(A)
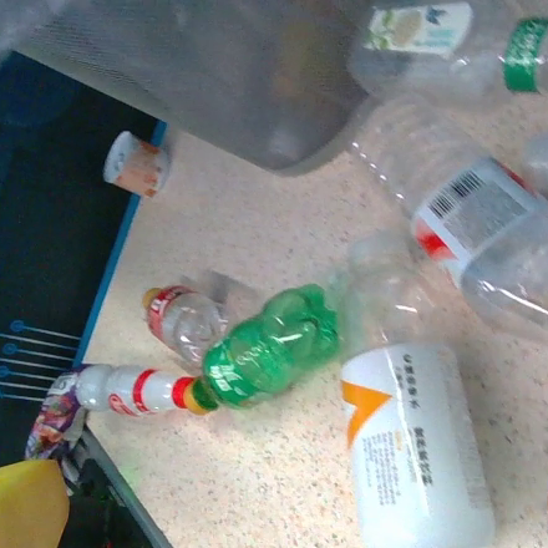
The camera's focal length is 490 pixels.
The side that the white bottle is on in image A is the right.
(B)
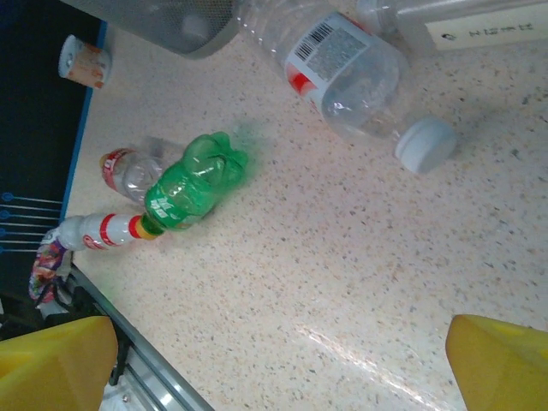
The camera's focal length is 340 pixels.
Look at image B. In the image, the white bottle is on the left.
